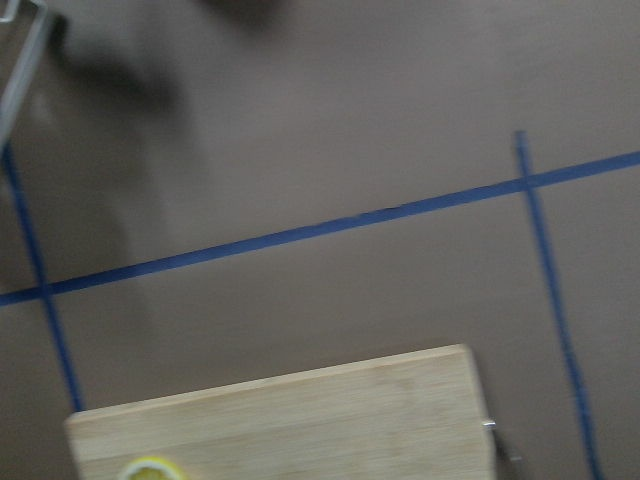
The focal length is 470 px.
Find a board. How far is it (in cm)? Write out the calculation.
Pixel: (394, 417)
Opposite edges: (81, 412), (484, 412)
Size in the image = 484 − 81 = 403 px
Actual size ≈ 32.1 cm
Depth = focal length × actual size / size in the image = 470 × 32.1 / 403 = 37.4 cm
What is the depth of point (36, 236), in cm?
38.3
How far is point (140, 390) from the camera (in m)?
0.383
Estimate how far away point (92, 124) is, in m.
0.373
